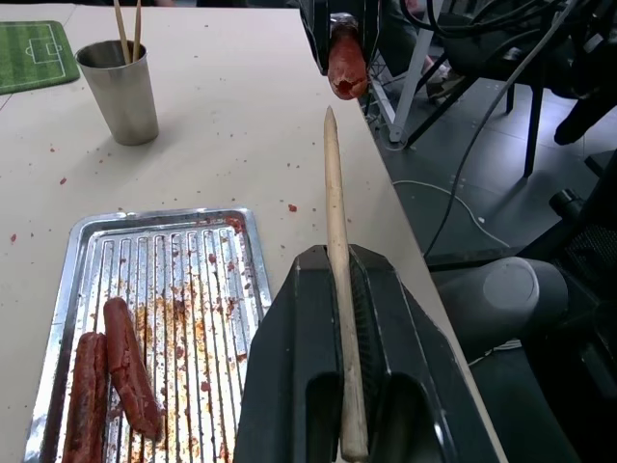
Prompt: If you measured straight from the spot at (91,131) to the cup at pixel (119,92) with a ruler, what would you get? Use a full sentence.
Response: A string stretched from the spot at (91,131) to the cup at pixel (119,92) would measure 8.4 centimeters.

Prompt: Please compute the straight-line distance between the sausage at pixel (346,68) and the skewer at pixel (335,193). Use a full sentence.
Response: The actual distance between the sausage at pixel (346,68) and the skewer at pixel (335,193) is close to 6.5 centimeters.

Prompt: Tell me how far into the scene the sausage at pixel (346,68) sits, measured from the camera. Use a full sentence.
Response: The estimated depth of the sausage at pixel (346,68) from the camera is 14.7 centimeters.

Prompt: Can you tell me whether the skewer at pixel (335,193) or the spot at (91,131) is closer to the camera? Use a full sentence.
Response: Weighing the skewer at pixel (335,193) against the spot at (91,131) for camera distance, the nearer is the skewer at pixel (335,193).

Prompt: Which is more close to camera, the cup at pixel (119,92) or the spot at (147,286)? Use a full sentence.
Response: Between the cup at pixel (119,92) and the spot at (147,286), the one that comes first in depth is the spot at (147,286).

